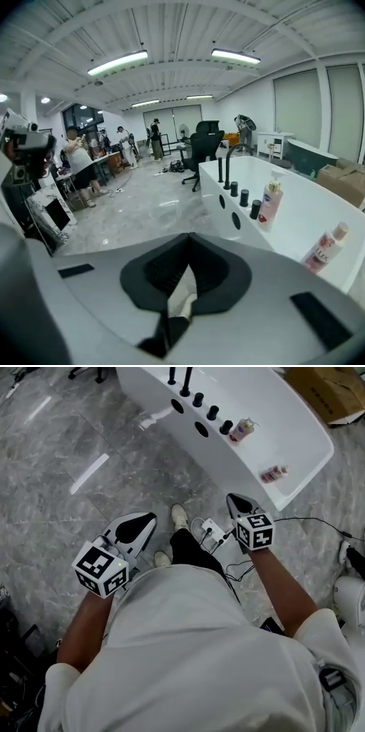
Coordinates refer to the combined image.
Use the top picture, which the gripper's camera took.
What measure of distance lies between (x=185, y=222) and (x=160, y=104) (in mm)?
5698

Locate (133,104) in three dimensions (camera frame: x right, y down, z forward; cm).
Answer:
(-207.3, -325.8, 374.6)

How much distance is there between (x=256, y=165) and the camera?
109.0cm

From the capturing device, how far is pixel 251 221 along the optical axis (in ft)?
1.342

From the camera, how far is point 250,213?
1.400 feet

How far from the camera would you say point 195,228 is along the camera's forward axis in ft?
3.686

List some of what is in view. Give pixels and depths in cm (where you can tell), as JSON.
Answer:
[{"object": "pink bottle", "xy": [324, 248]}, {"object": "white pump bottle", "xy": [267, 201], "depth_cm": 29.7}]

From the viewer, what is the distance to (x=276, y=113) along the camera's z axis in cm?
225.7

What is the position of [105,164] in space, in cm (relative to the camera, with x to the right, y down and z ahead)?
(-263.2, -59.8, 326.6)

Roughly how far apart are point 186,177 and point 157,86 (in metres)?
3.552

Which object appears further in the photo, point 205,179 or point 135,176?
point 135,176

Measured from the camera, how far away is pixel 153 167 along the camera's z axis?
11.499ft

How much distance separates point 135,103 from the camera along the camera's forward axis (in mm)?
3756

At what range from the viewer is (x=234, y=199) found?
0.565m

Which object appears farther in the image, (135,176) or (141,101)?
(141,101)

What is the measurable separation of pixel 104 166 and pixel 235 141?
17.381ft

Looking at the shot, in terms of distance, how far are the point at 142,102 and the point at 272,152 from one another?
15.987ft

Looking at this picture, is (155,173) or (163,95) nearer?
(155,173)
